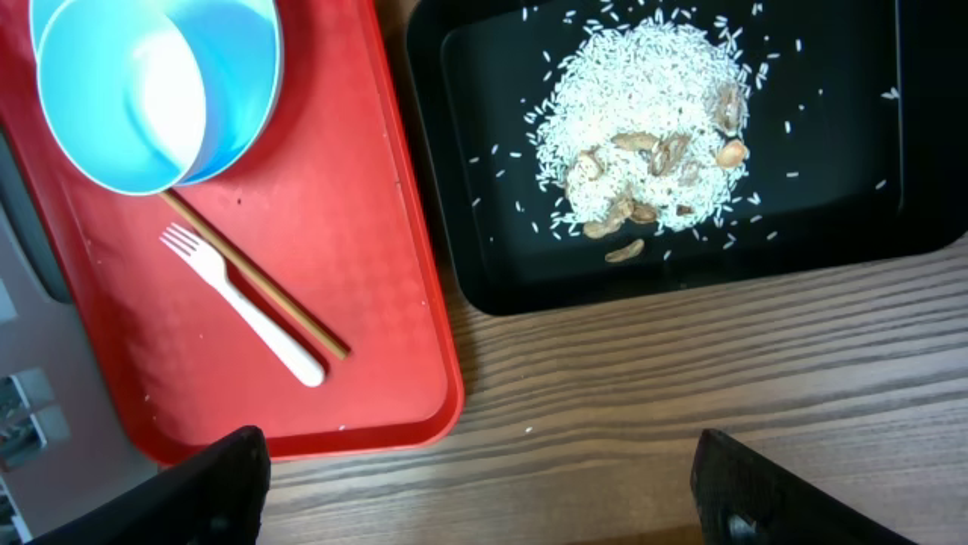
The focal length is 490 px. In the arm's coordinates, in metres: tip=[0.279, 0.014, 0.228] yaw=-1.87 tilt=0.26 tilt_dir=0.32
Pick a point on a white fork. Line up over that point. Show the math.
White fork: pixel (203, 258)
Spot straight below the gripper: (537, 249)
Offset right in the image ≈ -0.245 m
Offset up in the image ≈ -0.015 m
Image right, in the arm's axes = (cos(yaw), sin(yaw)) = (cos(-1.87), sin(-1.87)) = (-0.295, -0.956)
Image up, in the arm's axes = (-sin(yaw), cos(yaw)) = (0.956, -0.295)
Move = offset right × image right + offset up × image up = -0.245 × (-0.295, -0.956) + (-0.015) × (0.956, -0.295) = (0.058, 0.239) m
Target = tip + move = (0.279, 0.014) + (0.058, 0.239) = (0.337, 0.253) m
Length of the move = √(0.058² + 0.239²) = 0.246 m
Lined up to begin with (within 0.02 m)? 0.246 ≥ 0.02, so no
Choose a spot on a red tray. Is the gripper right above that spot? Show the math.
Red tray: pixel (313, 203)
Spot straight below the gripper: (537, 249)
Offset right in the image ≈ -0.156 m
Offset up in the image ≈ 0.027 m
Image right, in the arm's axes = (cos(yaw), sin(yaw)) = (cos(-1.87), sin(-1.87)) = (-0.295, -0.956)
Image up, in the arm's axes = (-sin(yaw), cos(yaw)) = (0.956, -0.295)
Move = offset right × image right + offset up × image up = -0.156 × (-0.295, -0.956) + 0.027 × (0.956, -0.295) = (0.072, 0.141) m
Target = tip + move = (0.279, 0.014) + (0.072, 0.141) = (0.351, 0.155) m
Length of the move = √(0.072² + 0.141²) = 0.158 m
Lined up (within 0.02 m)? 0.158 ≥ 0.02, so no
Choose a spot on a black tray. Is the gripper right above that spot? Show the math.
Black tray: pixel (865, 138)
Spot straight below the gripper: (537, 249)
Offset right in the image ≈ 0.183 m
Offset up in the image ≈ 0.071 m
Image right, in the arm's axes = (cos(yaw), sin(yaw)) = (cos(-1.87), sin(-1.87)) = (-0.295, -0.956)
Image up, in the arm's axes = (-sin(yaw), cos(yaw)) = (0.956, -0.295)
Move = offset right × image right + offset up × image up = 0.183 × (-0.295, -0.956) + 0.071 × (0.956, -0.295) = (0.014, -0.196) m
Target = tip + move = (0.279, 0.014) + (0.014, -0.196) = (0.293, -0.182) m
Length of the move = √(0.014² + (-0.196)²) = 0.196 m
Lined up (within 0.02 m)? 0.196 ≥ 0.02, so no
